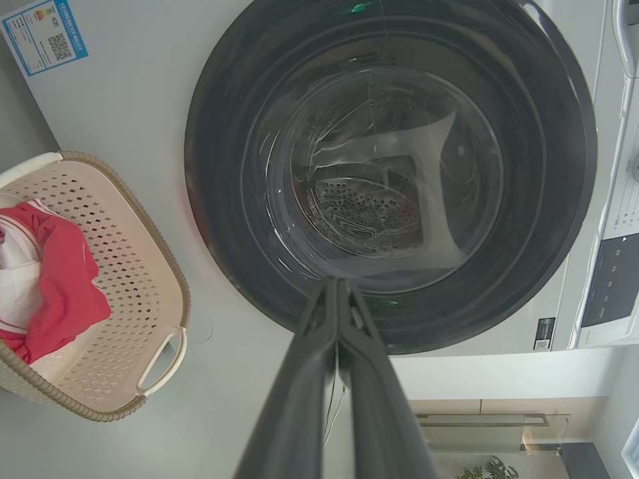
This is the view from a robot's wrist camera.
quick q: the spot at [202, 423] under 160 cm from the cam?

yes

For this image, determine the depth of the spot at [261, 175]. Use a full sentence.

From where the picture was taken, the spot at [261, 175] is about 41.7 cm away.

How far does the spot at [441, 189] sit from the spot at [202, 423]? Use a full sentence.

The direct distance between the spot at [202, 423] and the spot at [441, 189] works out to 71.7 cm.

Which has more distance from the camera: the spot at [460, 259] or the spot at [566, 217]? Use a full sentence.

Checking the spot at [566, 217] against the spot at [460, 259], the farther from the camera turns out to be the spot at [460, 259].

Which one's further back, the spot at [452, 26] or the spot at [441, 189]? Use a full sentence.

When the spot at [452, 26] and the spot at [441, 189] are compared by camera distance, the farther is the spot at [441, 189].

